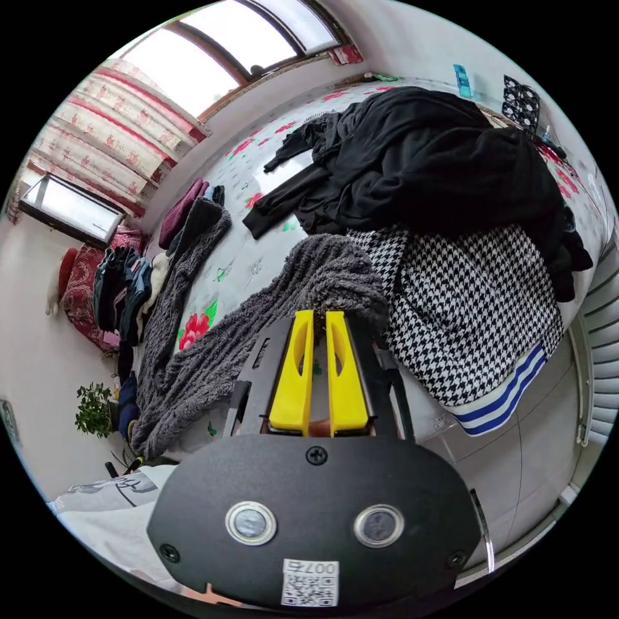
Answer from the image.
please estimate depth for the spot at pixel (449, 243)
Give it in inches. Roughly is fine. 8
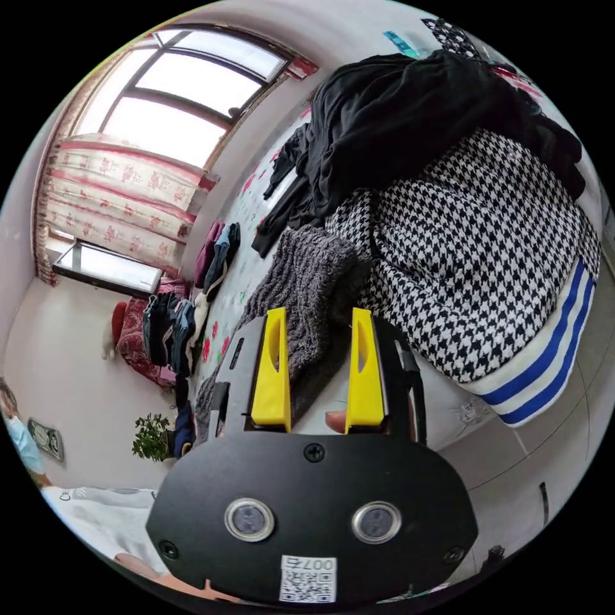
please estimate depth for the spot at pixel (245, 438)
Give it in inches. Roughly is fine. 2
